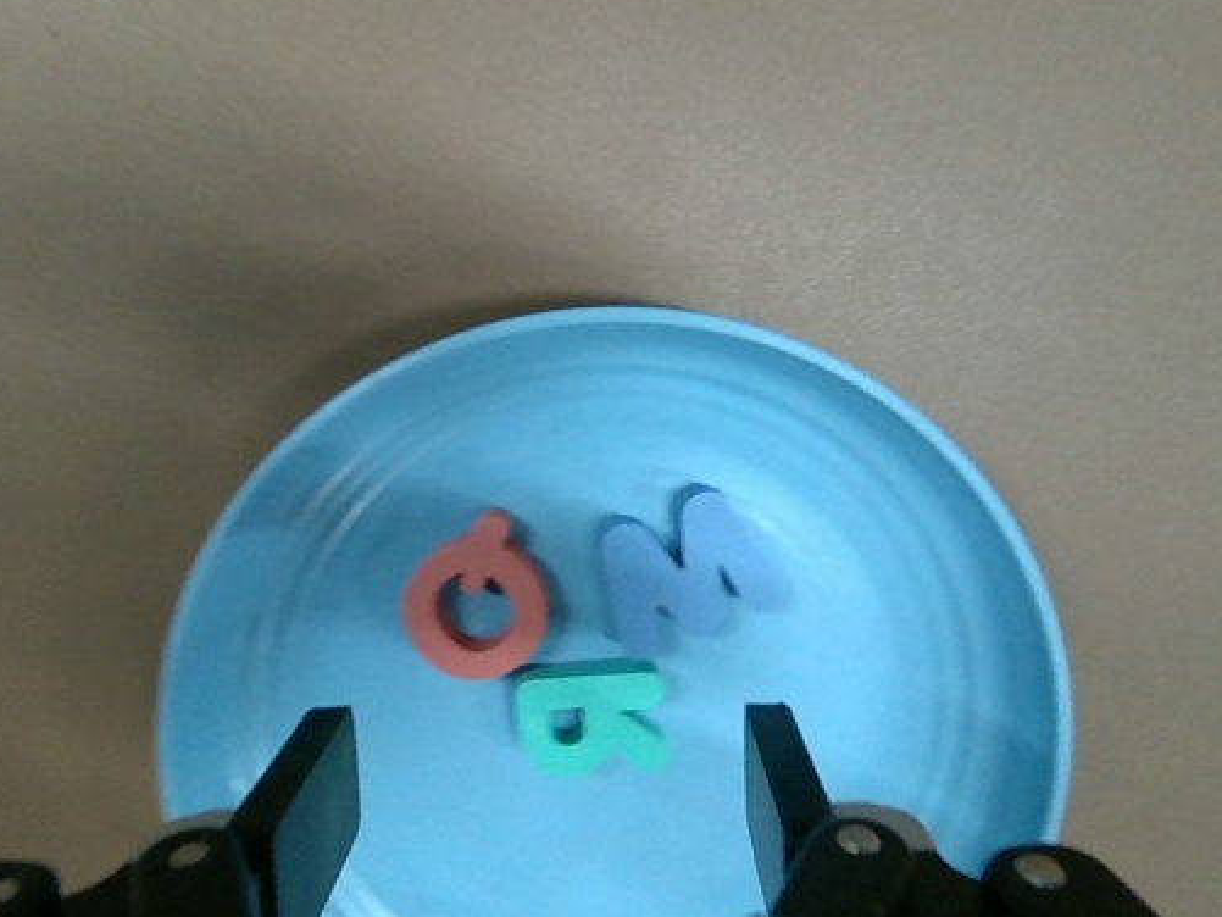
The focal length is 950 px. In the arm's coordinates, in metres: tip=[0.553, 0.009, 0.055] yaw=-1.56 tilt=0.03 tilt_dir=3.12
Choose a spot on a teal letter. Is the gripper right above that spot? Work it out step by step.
Teal letter: at (576, 720)
Going straight down, the gripper lands at: (563, 622)
Gap right in the picture ~ 0.002 m
Gap up in the picture ~ -0.023 m
Picture right, in the arm's axes = (cos(yaw), sin(yaw)) = (cos(-1.56), sin(-1.56)) = (0.011, -1.000)
Picture up, in the arm's axes = (-sin(yaw), cos(yaw)) = (1.000, 0.011)
Move = gap right * picture right + gap up * picture up = 0.002 * (0.011, -1.000) + (-0.023) * (1.000, 0.011) = (-0.023, -0.002) m
Target = tip + move = (0.553, 0.009) + (-0.023, -0.002) = (0.530, 0.007) m
Length of the move = sqrt((-0.023)**2 + (-0.002)**2) = 0.023 m
Lined up (within 0.02 m)? 0.023 >= 0.02, so no
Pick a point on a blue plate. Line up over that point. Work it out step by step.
Blue plate: at (913, 649)
Going straight down, the gripper lands at: (563, 622)
Gap right in the picture ~ 0.080 m
Gap up in the picture ~ -0.008 m
Picture right, in the arm's axes = (cos(yaw), sin(yaw)) = (cos(-1.56), sin(-1.56)) = (0.011, -1.000)
Picture up, in the arm's axes = (-sin(yaw), cos(yaw)) = (1.000, 0.011)
Move = gap right * picture right + gap up * picture up = 0.080 * (0.011, -1.000) + (-0.008) * (1.000, 0.011) = (-0.007, -0.080) m
Target = tip + move = (0.553, 0.009) + (-0.007, -0.080) = (0.546, -0.071) m
Length of the move = sqrt((-0.007)**2 + (-0.080)**2) = 0.080 m
Lined up before moving (within 0.02 m)? 0.080 >= 0.02, so no
